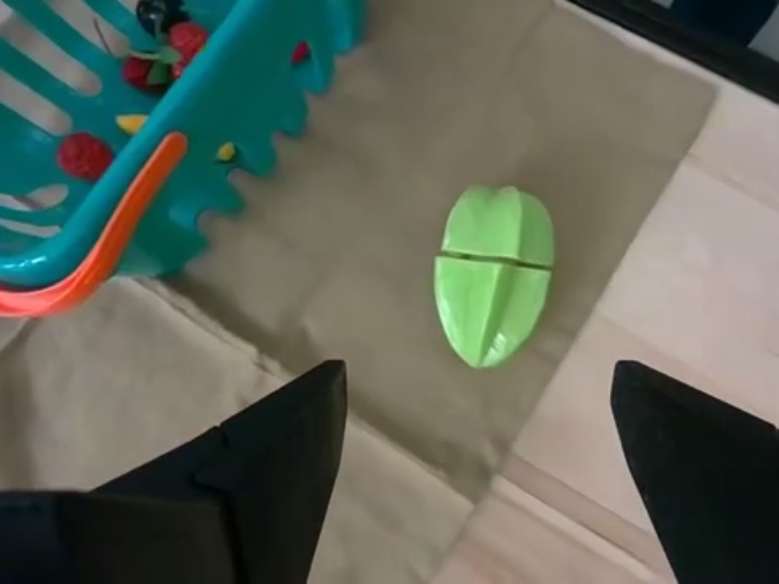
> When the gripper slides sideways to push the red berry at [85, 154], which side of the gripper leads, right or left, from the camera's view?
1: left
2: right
1: left
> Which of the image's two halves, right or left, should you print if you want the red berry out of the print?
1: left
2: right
2: right
